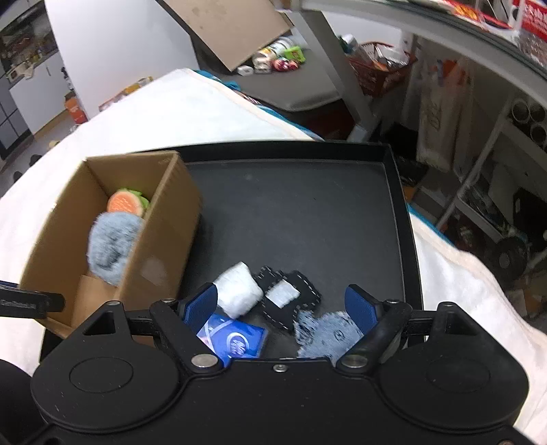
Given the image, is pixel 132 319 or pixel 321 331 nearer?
pixel 132 319

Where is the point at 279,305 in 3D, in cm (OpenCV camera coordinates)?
(0.0, 6.7, 20.9)

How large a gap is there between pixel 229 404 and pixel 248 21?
84.4cm

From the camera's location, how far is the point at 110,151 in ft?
1.324

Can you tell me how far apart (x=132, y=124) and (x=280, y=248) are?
0.441 metres

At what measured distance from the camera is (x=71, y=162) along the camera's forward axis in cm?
41.0

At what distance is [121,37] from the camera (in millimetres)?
895

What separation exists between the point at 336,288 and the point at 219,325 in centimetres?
11.1

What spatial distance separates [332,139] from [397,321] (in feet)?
2.259

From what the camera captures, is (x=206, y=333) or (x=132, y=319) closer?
(x=132, y=319)

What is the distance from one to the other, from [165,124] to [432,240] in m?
0.476

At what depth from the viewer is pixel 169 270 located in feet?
0.681

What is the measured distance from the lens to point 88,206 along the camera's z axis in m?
0.248

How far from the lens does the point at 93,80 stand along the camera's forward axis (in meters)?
0.954

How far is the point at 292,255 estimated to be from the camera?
0.828 feet

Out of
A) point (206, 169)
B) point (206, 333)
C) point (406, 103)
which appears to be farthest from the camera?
point (406, 103)

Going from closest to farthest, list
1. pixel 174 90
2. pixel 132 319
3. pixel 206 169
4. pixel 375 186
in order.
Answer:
pixel 132 319, pixel 375 186, pixel 206 169, pixel 174 90

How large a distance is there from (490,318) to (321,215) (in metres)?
0.221

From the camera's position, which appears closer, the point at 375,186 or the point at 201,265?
the point at 201,265

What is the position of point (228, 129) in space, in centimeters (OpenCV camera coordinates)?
(-8.2, -15.4, 38.3)

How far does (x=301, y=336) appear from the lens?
20.0 centimetres

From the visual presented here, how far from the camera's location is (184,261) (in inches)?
9.09

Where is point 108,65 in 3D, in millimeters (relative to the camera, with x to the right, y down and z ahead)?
(-951, -888, 958)
